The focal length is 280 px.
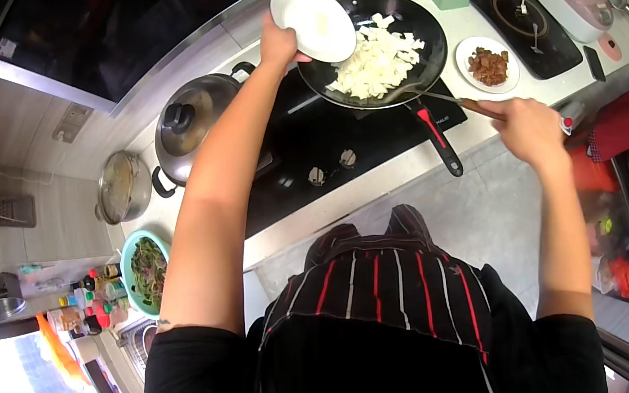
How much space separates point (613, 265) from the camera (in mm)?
815

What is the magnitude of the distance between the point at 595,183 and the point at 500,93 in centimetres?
103.3

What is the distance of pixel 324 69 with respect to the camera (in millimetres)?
648

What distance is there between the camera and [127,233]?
937 millimetres

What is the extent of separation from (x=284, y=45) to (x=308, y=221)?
45.4 cm

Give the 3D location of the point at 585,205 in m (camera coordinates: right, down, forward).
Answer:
(1.473, 0.030, 0.966)

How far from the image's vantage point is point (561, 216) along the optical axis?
8.95 inches

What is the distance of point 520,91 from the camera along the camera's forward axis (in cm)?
60.1

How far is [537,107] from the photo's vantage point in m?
0.249

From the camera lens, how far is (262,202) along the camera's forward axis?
104.2 cm

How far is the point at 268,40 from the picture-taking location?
38.0cm

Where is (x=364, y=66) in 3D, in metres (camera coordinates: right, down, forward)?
(0.113, -0.324, 0.625)

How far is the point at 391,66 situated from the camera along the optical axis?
618 mm

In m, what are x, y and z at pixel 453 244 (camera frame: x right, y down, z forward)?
(0.745, 0.255, 1.334)

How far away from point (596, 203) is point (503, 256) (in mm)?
676

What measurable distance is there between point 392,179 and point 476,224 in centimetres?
92.2

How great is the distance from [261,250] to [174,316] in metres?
0.549
